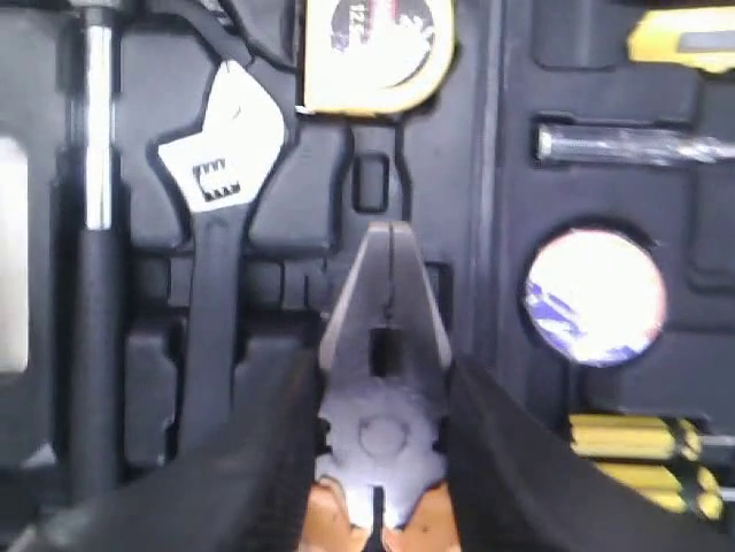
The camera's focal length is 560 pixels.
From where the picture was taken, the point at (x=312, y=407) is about 4.0 in away.
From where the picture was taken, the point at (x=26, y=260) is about 8.9 in away.
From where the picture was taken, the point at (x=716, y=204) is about 9.5 in away.
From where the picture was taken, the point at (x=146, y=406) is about 9.0 in away.
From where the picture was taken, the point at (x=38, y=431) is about 9.0 in away.
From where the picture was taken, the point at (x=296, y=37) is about 8.7 in away.
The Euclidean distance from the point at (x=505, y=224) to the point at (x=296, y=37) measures 4.3 in.
